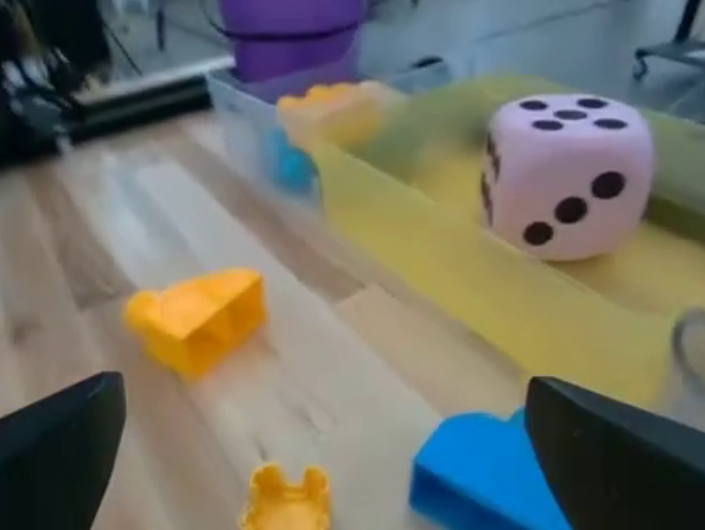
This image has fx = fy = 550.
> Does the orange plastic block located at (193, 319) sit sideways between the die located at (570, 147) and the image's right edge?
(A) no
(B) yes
(A) no
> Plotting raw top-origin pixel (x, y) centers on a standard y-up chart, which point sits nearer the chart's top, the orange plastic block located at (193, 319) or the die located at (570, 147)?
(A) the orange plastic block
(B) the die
(A) the orange plastic block
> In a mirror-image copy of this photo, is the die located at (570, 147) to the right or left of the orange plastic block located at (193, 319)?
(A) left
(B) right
(A) left
